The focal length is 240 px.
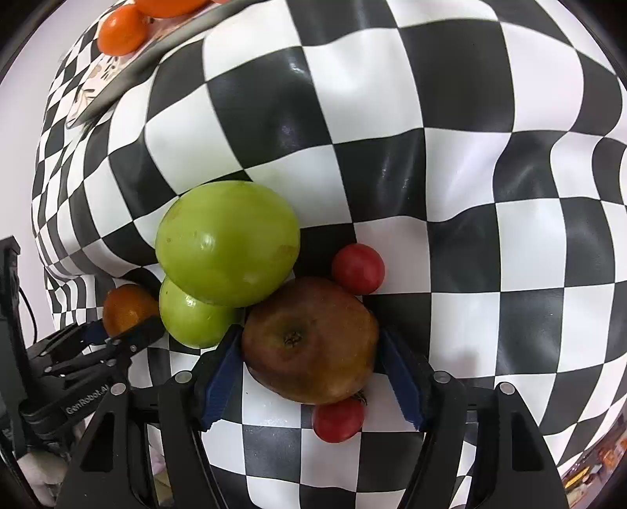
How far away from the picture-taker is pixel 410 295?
108 millimetres

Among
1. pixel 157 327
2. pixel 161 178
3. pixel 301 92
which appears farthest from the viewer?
pixel 157 327

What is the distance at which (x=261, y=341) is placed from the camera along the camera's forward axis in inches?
3.86

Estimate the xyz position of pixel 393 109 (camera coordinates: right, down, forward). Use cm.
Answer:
(2.9, -5.5, 6.9)

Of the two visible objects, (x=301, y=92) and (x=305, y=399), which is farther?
(x=305, y=399)

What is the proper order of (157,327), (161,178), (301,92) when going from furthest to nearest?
(157,327) > (161,178) > (301,92)

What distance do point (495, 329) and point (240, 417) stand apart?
0.172 m

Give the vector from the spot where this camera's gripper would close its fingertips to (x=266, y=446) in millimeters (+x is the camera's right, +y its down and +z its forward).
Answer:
(-33, 95, 7)

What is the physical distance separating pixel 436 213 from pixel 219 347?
112 mm

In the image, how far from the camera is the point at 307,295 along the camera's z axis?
0.343 feet

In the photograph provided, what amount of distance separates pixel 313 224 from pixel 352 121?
5.5 centimetres

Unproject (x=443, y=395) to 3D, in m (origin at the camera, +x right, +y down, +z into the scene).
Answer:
(0.043, 0.043, 0.062)

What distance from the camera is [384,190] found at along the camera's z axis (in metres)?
0.100

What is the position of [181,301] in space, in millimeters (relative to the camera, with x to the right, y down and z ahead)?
(-66, 19, 110)

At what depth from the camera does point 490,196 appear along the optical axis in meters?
0.085

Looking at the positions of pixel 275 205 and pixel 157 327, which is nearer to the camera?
pixel 275 205

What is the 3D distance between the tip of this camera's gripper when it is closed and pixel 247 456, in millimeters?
121

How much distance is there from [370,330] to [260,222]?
6.5 centimetres

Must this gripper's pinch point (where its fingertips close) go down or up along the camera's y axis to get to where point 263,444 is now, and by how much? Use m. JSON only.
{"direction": "down", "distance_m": 0.094}

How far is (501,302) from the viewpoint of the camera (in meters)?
0.090

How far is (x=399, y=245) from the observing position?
109 mm

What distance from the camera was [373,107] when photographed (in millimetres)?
70

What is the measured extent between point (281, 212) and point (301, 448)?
0.152 metres

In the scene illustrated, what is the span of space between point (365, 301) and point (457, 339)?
52 mm

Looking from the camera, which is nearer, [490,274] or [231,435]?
[490,274]

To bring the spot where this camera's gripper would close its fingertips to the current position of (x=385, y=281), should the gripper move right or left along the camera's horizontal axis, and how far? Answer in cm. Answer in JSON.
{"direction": "right", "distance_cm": 3.5}

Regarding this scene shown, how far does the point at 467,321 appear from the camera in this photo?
3.81 inches
